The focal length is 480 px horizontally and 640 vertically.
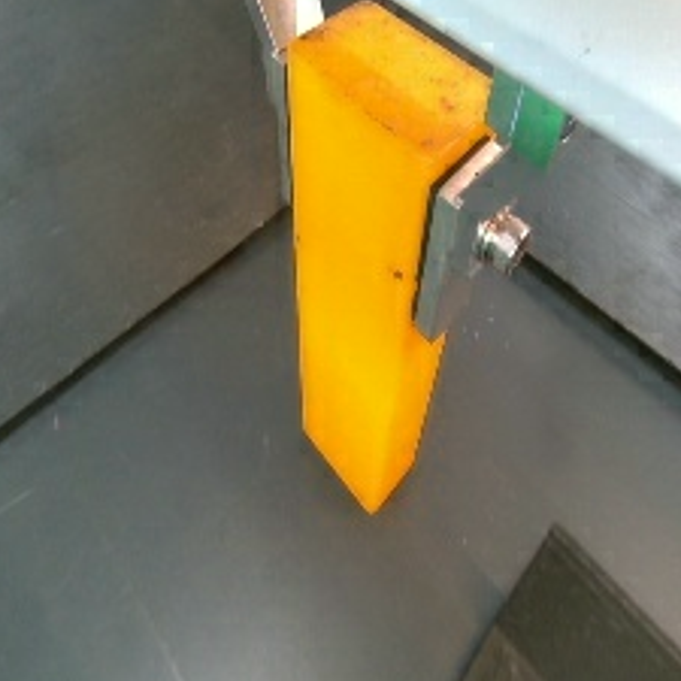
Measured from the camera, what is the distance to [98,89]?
245 mm

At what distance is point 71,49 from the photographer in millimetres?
238

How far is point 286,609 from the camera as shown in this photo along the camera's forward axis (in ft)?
0.659

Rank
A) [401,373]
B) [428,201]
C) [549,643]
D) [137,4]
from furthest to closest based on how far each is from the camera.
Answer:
[137,4]
[549,643]
[401,373]
[428,201]

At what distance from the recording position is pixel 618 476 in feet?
0.761

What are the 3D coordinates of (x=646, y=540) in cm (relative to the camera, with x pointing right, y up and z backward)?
(14.1, -6.9, -21.7)

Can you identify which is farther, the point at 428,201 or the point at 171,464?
the point at 171,464

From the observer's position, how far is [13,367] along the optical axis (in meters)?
0.230

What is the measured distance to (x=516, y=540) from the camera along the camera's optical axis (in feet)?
0.710

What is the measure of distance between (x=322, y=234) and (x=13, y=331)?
0.177 meters

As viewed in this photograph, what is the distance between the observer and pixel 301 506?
8.75 inches

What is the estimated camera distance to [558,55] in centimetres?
6.5

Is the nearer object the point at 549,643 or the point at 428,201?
the point at 428,201

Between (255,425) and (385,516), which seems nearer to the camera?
(385,516)

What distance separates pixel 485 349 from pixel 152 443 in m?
0.181

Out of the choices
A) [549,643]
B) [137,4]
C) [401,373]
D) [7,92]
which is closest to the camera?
[401,373]

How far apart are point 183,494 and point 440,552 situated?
121 millimetres

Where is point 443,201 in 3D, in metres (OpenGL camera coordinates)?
(0.023, 0.023, -0.104)

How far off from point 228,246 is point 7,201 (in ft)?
0.366

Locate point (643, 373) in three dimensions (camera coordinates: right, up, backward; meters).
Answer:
(0.168, -0.014, -0.261)

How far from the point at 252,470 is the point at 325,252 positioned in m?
0.112

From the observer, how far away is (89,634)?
0.194 metres

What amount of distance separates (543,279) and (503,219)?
0.203 metres
